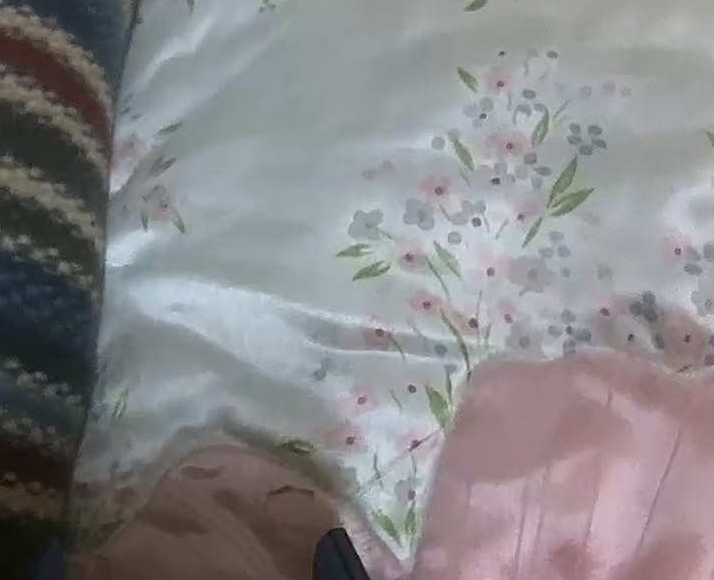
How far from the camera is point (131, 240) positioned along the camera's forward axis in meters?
0.163

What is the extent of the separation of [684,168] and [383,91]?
7.8 centimetres

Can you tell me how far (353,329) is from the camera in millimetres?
137

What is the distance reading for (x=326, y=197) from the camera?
15.0cm

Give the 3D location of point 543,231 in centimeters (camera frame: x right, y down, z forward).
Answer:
(4.2, -1.4, 13.3)

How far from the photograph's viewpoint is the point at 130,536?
0.128 m

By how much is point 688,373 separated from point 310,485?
84mm

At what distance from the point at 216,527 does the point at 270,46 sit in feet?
0.446

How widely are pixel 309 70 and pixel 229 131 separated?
2.9cm

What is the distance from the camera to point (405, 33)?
0.162 m

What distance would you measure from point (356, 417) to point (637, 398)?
0.199ft

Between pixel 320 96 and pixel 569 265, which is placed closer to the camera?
pixel 569 265

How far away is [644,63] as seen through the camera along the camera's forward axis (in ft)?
0.453

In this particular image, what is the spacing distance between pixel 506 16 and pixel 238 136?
3.26 inches

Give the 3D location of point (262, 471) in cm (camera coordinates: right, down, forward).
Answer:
(-2.0, 4.0, 12.9)

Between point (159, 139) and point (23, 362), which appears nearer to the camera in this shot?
point (23, 362)

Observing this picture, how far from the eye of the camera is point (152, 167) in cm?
17.0

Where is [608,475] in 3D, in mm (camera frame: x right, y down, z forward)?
(52, 33, 110)

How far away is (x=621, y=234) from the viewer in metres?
0.127

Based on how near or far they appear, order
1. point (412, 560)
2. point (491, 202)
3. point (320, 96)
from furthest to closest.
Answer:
point (320, 96), point (491, 202), point (412, 560)

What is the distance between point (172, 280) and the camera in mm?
154

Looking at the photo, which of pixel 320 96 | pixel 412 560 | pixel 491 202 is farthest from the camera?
pixel 320 96

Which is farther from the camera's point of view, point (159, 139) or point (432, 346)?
point (159, 139)
